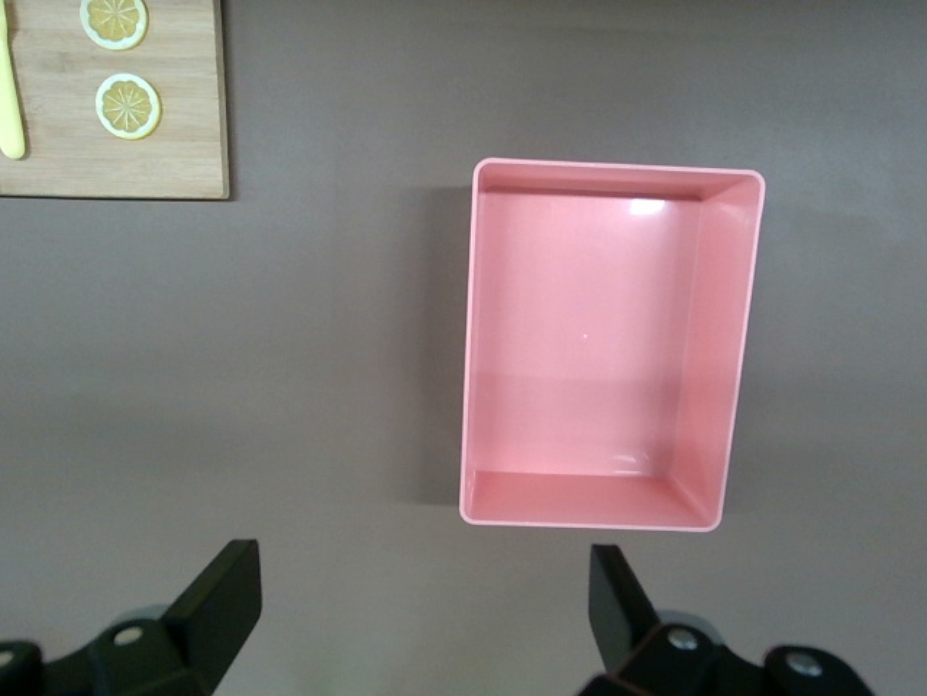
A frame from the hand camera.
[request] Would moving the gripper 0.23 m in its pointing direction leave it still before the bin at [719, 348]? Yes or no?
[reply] Yes.
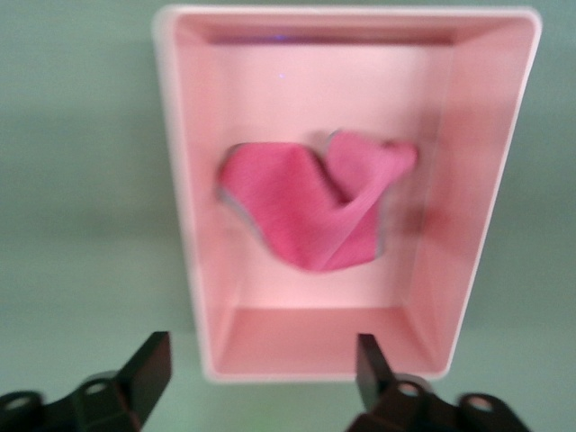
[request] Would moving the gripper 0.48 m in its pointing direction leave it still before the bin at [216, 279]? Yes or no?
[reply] No.
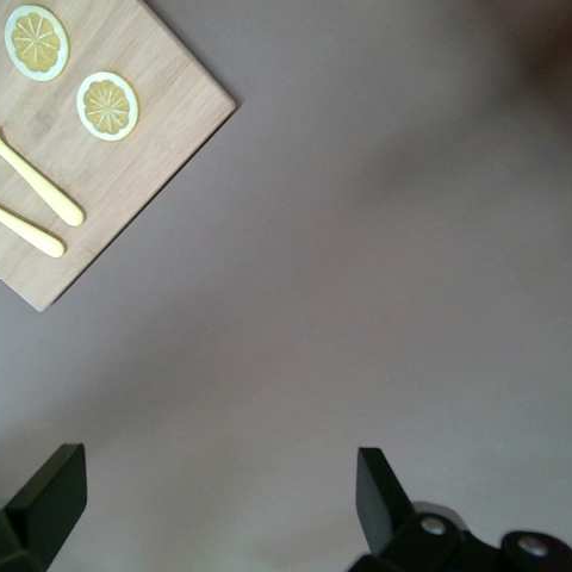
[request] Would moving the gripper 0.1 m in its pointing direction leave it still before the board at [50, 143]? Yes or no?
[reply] Yes.
